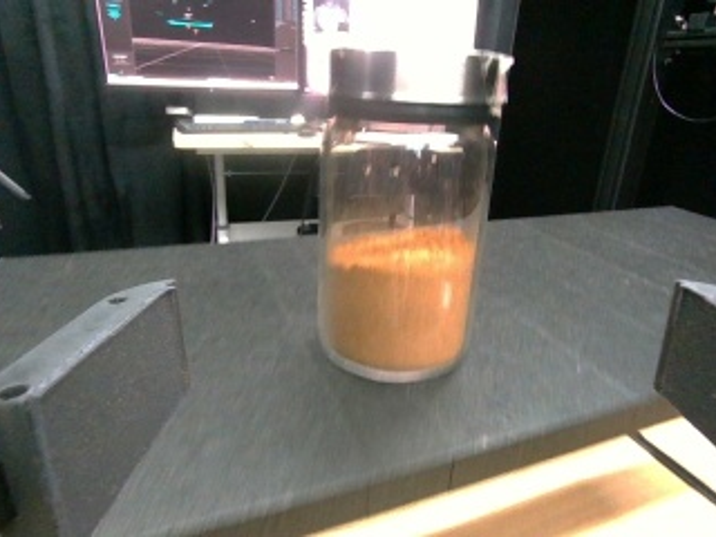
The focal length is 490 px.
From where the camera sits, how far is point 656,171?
1.255 m

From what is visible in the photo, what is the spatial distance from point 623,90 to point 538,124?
1.020 ft

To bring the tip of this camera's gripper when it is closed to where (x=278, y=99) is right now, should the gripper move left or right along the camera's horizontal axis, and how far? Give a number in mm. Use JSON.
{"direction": "left", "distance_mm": 350}

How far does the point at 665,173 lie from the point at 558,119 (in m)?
0.355

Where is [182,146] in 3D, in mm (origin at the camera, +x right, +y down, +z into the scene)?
(-529, -369, 1481)

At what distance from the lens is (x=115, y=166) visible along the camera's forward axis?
1.965 metres

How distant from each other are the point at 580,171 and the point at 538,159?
18.6 centimetres

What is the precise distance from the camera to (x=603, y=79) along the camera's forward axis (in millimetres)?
1301

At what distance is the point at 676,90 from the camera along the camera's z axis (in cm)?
119.9

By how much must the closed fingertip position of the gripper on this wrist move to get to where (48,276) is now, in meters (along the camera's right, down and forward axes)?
(-0.189, -0.003, 0.166)

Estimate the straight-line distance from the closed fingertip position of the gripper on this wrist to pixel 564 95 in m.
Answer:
1.536

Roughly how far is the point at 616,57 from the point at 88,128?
1.872m

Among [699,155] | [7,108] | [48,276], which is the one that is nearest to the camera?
[48,276]

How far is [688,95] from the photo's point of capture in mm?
1172

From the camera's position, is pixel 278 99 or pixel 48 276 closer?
pixel 48 276

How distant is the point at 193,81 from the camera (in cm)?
187.6

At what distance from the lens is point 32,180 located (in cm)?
190.4

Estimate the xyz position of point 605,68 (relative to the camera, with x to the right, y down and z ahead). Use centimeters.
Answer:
(67.1, -54.4, 129.2)

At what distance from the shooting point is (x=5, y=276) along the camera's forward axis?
27.6cm

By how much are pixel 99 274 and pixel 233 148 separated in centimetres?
132.1

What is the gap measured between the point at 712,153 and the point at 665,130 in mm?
143

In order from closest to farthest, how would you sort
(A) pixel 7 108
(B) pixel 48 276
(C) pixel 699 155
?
(B) pixel 48 276 < (C) pixel 699 155 < (A) pixel 7 108

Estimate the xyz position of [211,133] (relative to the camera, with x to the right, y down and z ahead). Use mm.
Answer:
(-491, -455, 1644)

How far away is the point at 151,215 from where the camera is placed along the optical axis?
206.7 centimetres

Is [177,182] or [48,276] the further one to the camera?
[177,182]

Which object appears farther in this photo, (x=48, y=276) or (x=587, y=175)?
(x=587, y=175)
